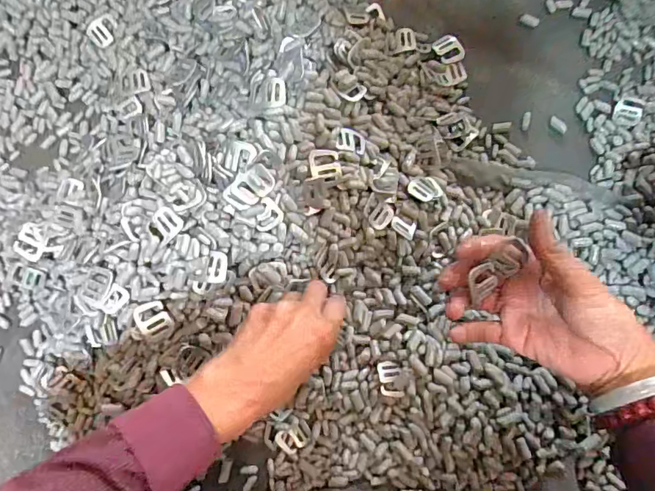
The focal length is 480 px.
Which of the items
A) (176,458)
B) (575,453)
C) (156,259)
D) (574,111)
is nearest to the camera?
(176,458)

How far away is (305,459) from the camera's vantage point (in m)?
0.458

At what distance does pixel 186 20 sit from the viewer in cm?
49.9

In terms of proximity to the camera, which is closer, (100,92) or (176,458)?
(176,458)

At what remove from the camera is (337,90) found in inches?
17.15

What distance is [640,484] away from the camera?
293 mm

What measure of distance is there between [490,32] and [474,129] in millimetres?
118

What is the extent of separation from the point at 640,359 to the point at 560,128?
26.6 cm

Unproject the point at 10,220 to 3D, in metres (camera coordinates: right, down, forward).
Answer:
(-0.324, -0.025, 0.487)

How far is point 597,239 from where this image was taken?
45.7 cm

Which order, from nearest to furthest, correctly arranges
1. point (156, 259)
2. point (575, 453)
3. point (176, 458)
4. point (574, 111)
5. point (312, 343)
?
1. point (176, 458)
2. point (312, 343)
3. point (156, 259)
4. point (575, 453)
5. point (574, 111)

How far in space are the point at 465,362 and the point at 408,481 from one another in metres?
0.127

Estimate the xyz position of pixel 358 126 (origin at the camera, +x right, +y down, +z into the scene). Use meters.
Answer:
(0.029, -0.112, 0.446)

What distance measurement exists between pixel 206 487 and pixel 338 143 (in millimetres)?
349

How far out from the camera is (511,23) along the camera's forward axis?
511 mm

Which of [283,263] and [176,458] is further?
[283,263]

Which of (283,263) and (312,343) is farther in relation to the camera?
(283,263)

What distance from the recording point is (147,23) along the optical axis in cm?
51.4

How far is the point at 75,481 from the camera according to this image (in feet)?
0.876

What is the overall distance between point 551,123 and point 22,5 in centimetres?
57.7

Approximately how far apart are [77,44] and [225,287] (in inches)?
12.90

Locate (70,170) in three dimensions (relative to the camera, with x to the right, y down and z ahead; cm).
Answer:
(-26.9, -7.8, 49.9)

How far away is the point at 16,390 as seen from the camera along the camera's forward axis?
0.472 meters
